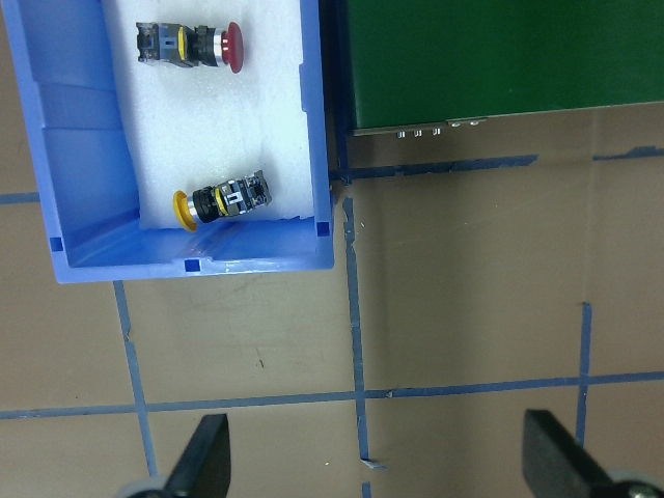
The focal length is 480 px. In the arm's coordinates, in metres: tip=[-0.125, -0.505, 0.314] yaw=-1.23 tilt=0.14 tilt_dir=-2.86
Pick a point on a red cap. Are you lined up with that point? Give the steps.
Red cap: pixel (231, 38)
Where the gripper would land: (350, 228)
Gap right in the image ≈ -0.096 m
Gap up in the image ≈ 0.166 m
Image right, in the arm's axes = (cos(yaw), sin(yaw)) = (cos(-1.23), sin(-1.23)) = (0.334, -0.942)
Image up, in the arm's axes = (-sin(yaw), cos(yaw)) = (0.942, 0.334)
Move = gap right × image right + gap up × image up = -0.096 × (0.334, -0.942) + 0.166 × (0.942, 0.334) = (0.124, 0.146) m
Target = tip + move = (-0.125, -0.505) + (0.124, 0.146) = (-0.001, -0.359) m
Length of the move = √(0.124² + 0.146²) = 0.192 m
Lined up (within 0.02 m)? 0.192 ≥ 0.02, so no
